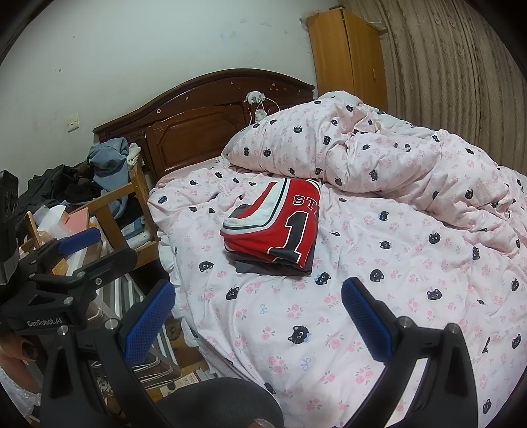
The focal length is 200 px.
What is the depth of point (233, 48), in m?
1.075
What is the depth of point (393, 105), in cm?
147.8
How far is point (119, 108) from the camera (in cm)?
90.8
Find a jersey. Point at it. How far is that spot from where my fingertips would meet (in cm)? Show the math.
Where the fingertips would meet: at (260, 277), depth ≈ 12.9 cm
Jersey: at (276, 227), depth ≈ 40.1 cm
Forward = object depth - fingertip depth = 40.1 - 12.9 = 27.2 cm
Right of the fingertips ≈ 3.4 cm
Down from the fingertips ≈ -2.4 cm
Straight-line distance = √(forward² + right² + down²) = √(27.2² + 3.4² + (-2.4)²) = 27.5 cm
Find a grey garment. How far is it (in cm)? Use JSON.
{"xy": [273, 268], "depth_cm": 37.8}
